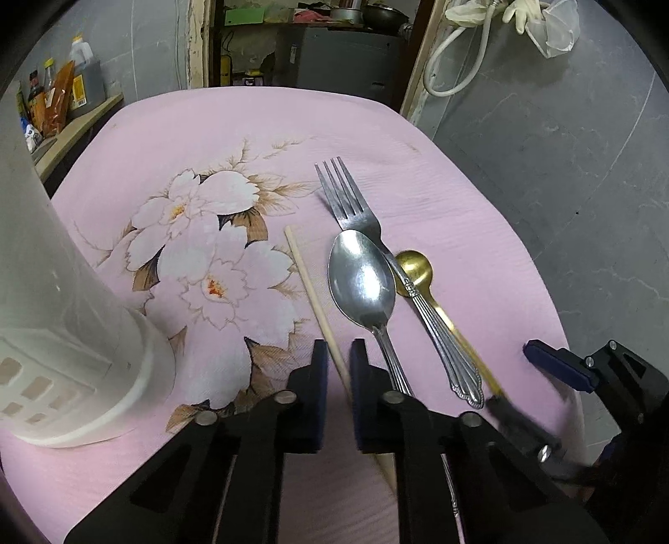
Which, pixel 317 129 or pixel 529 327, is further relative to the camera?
pixel 317 129

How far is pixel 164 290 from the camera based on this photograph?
4.66 inches

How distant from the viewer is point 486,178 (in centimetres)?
66.3

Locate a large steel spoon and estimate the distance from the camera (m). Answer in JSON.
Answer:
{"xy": [361, 280], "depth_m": 0.138}

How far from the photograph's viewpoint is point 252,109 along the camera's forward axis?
24.8 centimetres

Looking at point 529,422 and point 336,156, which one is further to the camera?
point 336,156

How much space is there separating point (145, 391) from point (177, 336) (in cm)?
3.6

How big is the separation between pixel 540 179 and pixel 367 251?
0.67 m

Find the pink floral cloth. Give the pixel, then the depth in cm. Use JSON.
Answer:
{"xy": [208, 138], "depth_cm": 20.2}

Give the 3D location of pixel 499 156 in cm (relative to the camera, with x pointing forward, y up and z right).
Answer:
(59.1, 38.1, 49.2)

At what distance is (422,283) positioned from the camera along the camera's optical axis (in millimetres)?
146

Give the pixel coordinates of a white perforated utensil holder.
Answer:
[83, 335]

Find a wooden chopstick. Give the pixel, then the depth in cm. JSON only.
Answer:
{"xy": [310, 288], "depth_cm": 14.1}

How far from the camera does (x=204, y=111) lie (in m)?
0.23

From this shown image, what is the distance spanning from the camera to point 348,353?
124mm

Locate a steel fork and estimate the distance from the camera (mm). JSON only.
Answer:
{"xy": [355, 208], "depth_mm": 172}

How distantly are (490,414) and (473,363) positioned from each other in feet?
0.11

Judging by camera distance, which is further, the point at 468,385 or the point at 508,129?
the point at 508,129

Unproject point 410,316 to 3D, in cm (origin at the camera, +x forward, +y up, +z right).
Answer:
(14.0, -1.9, 4.2)

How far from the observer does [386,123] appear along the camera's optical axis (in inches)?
11.10

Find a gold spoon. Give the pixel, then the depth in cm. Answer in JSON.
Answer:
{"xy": [413, 268], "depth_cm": 14.7}

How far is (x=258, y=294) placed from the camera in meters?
0.13

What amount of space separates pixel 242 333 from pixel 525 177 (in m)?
0.77
